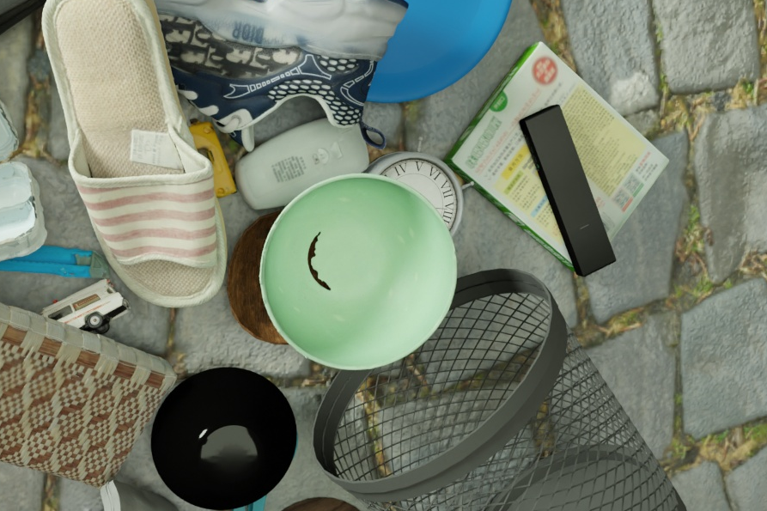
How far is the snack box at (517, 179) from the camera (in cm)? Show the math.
Edges: (486, 100), (627, 220)
Actual size: about 16.6 cm
Apparent size = sqrt((627 - 486)^2 + (220 - 100)^2) = 185 px
Focal length: about 790 px
Depth = focal length * actual size / apparent size = 790 * 16.6 / 185 = 70.9 cm
